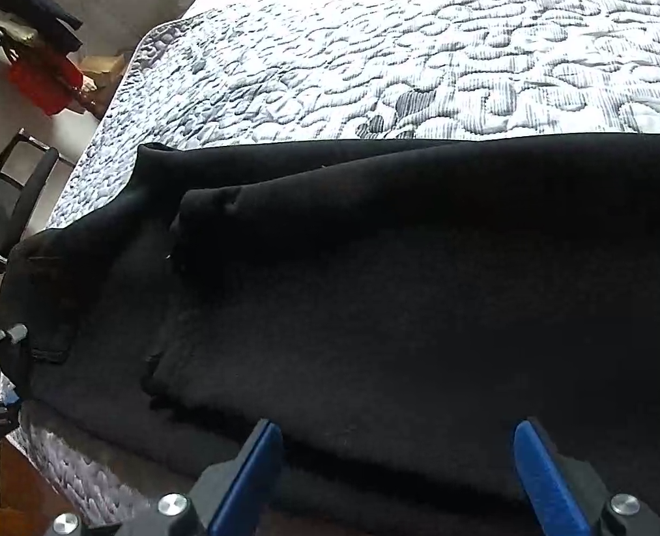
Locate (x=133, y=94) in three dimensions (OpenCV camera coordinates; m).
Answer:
(-0.347, -0.306, 0.587)

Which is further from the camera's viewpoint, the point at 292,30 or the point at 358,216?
the point at 292,30

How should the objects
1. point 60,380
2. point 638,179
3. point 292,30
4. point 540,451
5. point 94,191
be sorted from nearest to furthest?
point 540,451
point 638,179
point 60,380
point 292,30
point 94,191

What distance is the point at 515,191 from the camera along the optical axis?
5.04 inches

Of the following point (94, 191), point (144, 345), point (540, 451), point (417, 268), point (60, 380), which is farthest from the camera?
point (94, 191)

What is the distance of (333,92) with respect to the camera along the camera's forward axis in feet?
0.838

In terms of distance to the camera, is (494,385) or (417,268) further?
(417,268)

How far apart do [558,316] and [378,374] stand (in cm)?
6.9

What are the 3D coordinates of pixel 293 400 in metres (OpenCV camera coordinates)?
(-0.016, 0.053, 0.154)

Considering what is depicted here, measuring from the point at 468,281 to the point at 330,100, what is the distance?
171 mm

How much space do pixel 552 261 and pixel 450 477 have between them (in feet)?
0.269

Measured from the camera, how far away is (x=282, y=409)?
0.506 feet

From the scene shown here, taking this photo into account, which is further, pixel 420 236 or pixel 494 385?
pixel 420 236

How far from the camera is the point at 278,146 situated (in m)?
0.208

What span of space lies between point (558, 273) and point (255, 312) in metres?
0.132

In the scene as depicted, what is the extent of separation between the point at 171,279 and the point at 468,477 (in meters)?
0.201

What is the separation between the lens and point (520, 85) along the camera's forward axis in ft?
0.581

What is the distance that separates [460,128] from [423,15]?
0.461ft

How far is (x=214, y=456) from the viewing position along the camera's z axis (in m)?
0.165

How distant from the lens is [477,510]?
0.348 feet

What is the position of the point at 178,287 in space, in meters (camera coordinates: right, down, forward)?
(-0.092, 0.009, 0.230)

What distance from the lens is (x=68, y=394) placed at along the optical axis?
256 millimetres

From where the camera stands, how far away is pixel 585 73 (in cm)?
15.9
